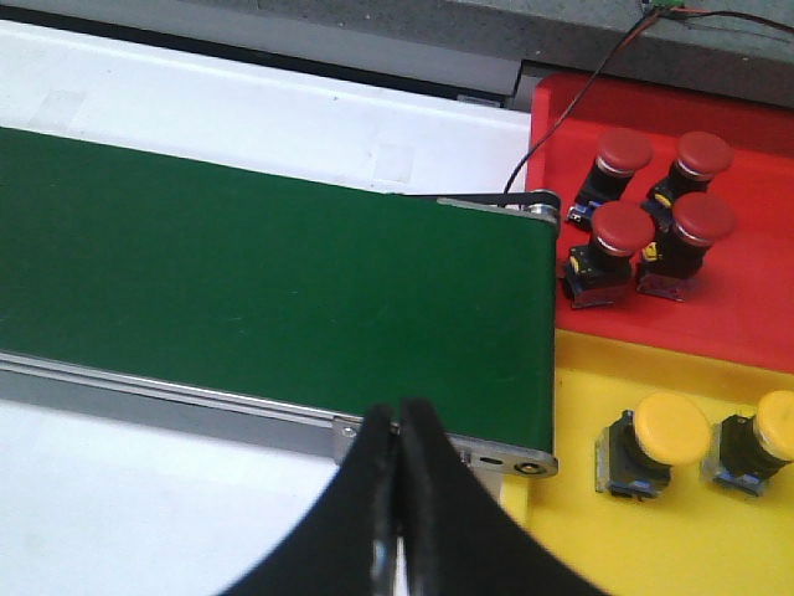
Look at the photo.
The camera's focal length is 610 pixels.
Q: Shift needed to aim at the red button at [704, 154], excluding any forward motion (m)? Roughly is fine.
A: Along its own axes, the gripper should go toward the red button at [704, 154] by 0.20 m to the right and 0.01 m up.
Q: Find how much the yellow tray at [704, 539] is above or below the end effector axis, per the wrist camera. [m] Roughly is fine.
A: In the end effector frame, the vertical misalignment between the approach axis and the yellow tray at [704, 539] is 0.18 m down.
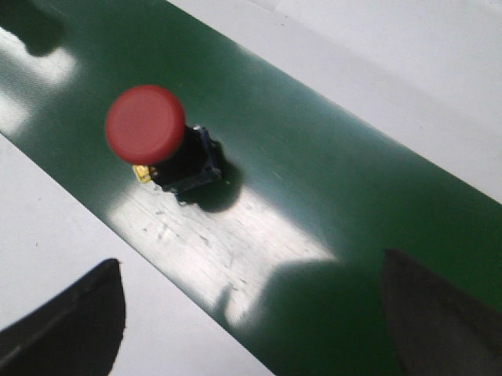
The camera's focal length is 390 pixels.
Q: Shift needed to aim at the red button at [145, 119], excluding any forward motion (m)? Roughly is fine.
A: Along its own axes, the gripper should go toward the red button at [145, 119] by 0.05 m to the left and 0.04 m up.
